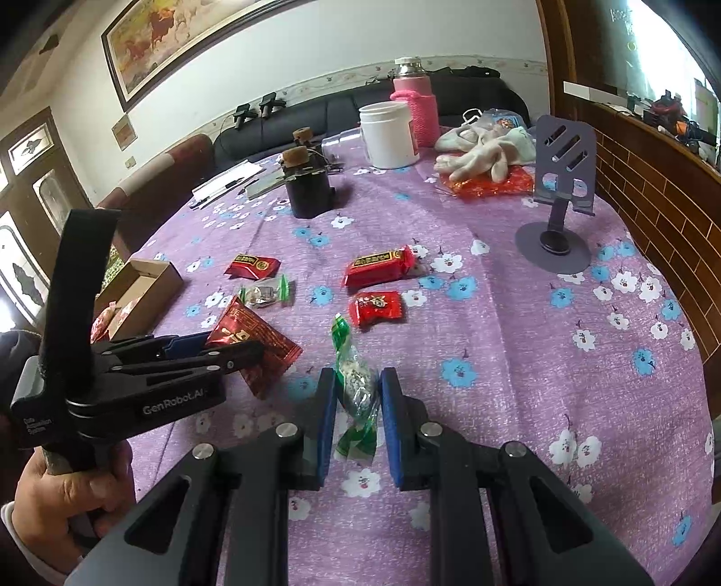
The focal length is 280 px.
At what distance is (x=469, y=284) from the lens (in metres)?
0.21

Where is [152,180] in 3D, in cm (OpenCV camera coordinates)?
(-117.9, -70.3, 114.4)

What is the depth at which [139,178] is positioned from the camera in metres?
1.07

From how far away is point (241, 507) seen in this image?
46mm

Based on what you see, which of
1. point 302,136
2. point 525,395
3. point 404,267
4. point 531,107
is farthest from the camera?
point 531,107

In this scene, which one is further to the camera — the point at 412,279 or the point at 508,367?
the point at 412,279

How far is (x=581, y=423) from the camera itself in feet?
0.37

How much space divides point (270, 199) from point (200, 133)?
1825mm

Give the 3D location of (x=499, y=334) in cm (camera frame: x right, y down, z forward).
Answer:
(9.4, 2.1, 16.8)

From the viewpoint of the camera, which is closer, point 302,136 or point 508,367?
point 508,367

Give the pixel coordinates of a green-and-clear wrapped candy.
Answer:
(356, 383)

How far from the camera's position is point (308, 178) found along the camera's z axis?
0.31m

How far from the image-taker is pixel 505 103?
981 millimetres

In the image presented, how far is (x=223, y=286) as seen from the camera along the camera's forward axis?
29.6 cm

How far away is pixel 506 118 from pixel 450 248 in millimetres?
1018

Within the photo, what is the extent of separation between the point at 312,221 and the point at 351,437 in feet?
0.95

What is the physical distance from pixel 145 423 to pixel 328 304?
17.2 cm

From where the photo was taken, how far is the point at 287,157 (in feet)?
1.03
